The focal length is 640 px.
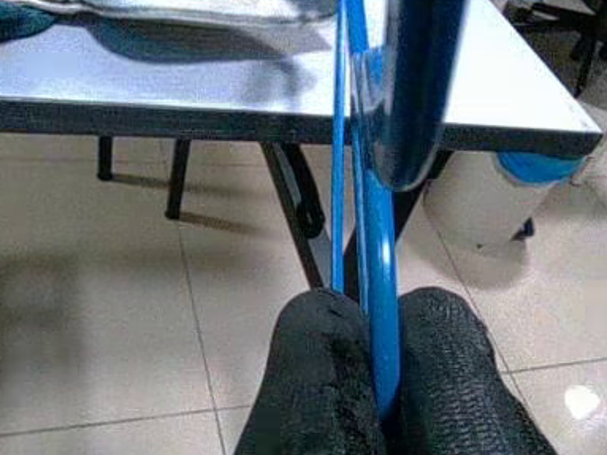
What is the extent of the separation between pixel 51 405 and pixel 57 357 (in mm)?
74

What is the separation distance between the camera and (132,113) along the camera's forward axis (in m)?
0.266

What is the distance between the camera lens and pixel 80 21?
29.3 cm

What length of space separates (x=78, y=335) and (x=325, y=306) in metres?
0.960

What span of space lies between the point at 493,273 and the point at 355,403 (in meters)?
1.311

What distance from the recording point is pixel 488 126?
0.330 meters

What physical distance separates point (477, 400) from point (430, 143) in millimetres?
27

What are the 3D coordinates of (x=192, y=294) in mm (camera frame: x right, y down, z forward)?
(-182, 111, 1062)

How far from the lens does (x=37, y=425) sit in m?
0.864

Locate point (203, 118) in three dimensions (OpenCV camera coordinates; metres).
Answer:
(-0.042, -0.045, 0.276)

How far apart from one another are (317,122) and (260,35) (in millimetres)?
61

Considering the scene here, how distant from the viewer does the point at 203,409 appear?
930 mm

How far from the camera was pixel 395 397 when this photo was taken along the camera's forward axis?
2.72 inches

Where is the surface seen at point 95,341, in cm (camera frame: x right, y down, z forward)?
(-31.0, 17.2, 96.4)

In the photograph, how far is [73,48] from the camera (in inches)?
10.97

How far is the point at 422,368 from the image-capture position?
6.8cm

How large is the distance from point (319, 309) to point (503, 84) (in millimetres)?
320

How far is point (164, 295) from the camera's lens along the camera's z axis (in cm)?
104.6
